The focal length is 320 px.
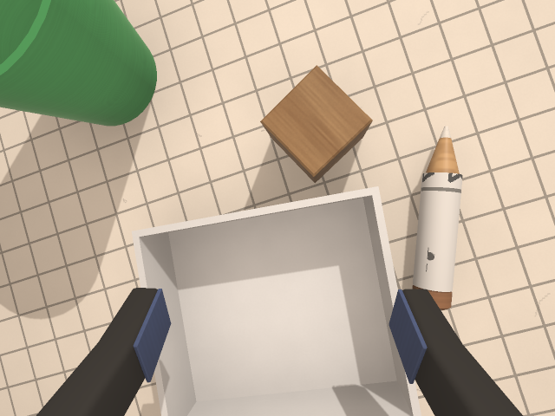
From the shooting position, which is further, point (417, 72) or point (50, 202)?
point (50, 202)

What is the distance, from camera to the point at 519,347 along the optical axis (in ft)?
0.51

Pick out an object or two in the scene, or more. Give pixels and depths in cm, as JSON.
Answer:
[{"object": "tray", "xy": [278, 311], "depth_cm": 16.8}, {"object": "cup", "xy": [74, 61], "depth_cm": 11.7}, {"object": "marker", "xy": [438, 224], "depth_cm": 14.4}, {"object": "cube", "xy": [316, 124], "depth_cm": 13.5}]

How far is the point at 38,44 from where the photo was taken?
0.332 ft

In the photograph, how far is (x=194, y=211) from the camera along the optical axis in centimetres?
17.7

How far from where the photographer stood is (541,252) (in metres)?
0.15

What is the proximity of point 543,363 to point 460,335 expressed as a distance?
3.9 cm

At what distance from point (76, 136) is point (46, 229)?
0.06 m

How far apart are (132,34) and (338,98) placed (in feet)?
0.34

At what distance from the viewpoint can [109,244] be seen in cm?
18.4

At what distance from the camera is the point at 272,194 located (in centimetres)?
17.2

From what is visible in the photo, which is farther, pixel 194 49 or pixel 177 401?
pixel 194 49

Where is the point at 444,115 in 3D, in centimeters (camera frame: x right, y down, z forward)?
(8.4, -4.6, 16.0)

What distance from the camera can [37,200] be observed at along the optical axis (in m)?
0.19

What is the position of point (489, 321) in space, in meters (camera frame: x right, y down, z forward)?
(0.104, 0.055, 0.157)

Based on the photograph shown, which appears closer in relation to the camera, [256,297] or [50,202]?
[256,297]

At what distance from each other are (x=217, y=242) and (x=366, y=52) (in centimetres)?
12.7

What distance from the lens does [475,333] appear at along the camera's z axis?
6.21 inches
